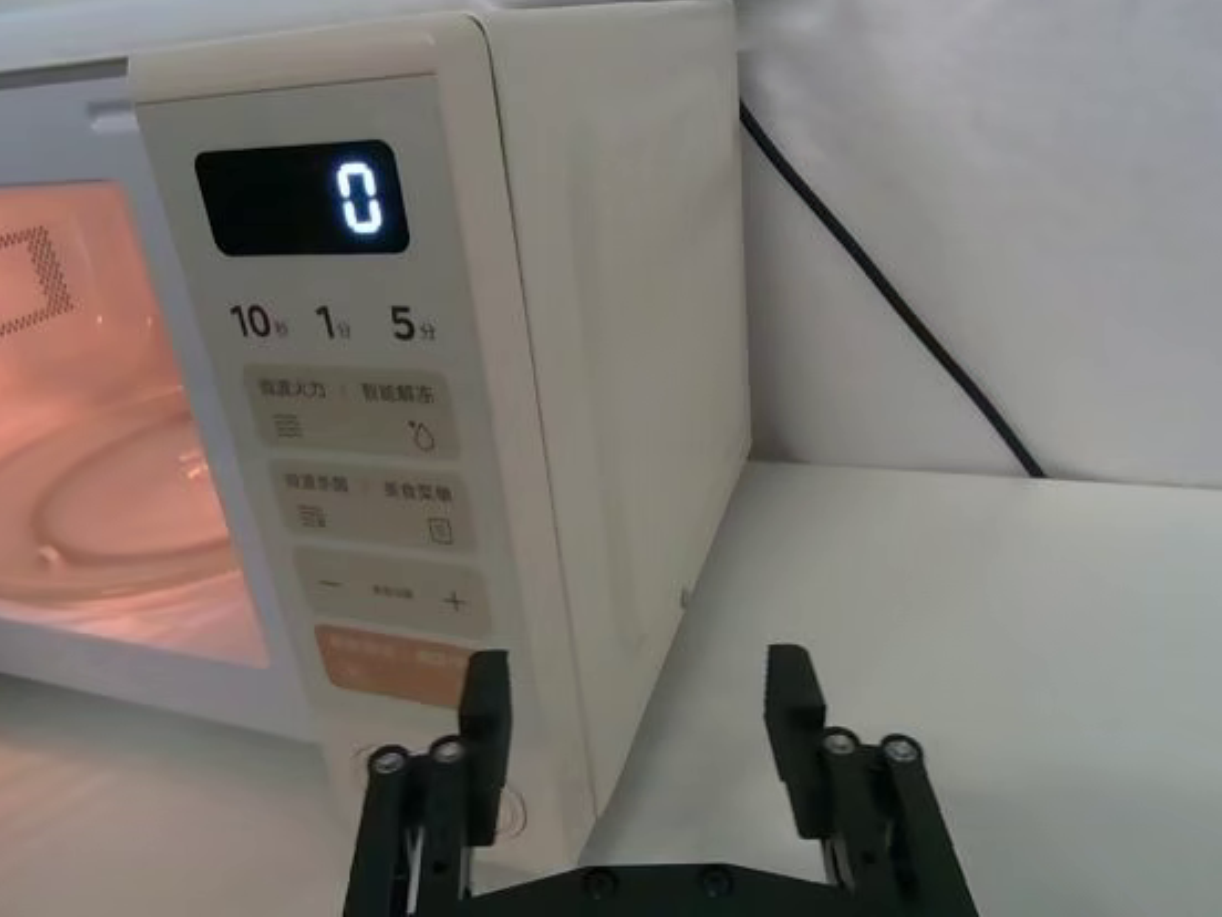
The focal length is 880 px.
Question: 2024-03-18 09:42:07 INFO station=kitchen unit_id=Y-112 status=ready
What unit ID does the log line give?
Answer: The log line gives the unit ID as Y-112.

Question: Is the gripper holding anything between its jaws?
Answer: No, there is nothing between its jaws.

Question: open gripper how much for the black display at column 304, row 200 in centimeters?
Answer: About 2.4 centimetres

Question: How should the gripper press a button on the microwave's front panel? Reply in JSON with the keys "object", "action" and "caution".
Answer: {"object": "microwave button", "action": "close the jaws and push the button gently with the tips", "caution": "use light force so the panel isn't scratched and the microwave doesn't slide"}

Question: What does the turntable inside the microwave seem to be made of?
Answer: Clear glass

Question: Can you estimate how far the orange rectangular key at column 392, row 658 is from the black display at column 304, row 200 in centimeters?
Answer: About 12.7 centimetres

